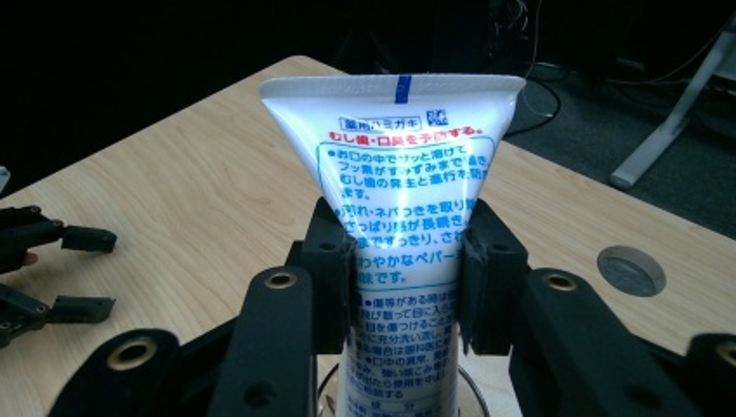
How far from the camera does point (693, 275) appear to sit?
299 millimetres

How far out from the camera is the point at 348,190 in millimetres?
86

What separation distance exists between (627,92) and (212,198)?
1.786m

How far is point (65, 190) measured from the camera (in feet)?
1.433

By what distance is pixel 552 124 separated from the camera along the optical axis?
148.1 cm

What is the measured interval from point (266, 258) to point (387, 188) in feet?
0.927

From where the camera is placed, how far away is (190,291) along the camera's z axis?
33.0cm

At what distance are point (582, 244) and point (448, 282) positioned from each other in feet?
0.966

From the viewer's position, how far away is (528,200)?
36.7 cm

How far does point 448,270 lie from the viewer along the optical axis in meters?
0.087

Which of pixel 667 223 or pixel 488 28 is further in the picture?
pixel 488 28

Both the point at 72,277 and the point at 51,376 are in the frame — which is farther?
the point at 72,277

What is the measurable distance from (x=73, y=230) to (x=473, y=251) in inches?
15.16

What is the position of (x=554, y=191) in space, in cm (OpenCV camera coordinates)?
(18.5, -1.6, 37.2)

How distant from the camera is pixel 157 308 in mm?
320

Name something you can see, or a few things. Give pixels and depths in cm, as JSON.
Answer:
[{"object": "tube", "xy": [401, 226], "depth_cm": 8.5}]

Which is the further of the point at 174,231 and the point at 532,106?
the point at 532,106

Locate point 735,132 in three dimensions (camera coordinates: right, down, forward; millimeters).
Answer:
(1333, -273, 1362)
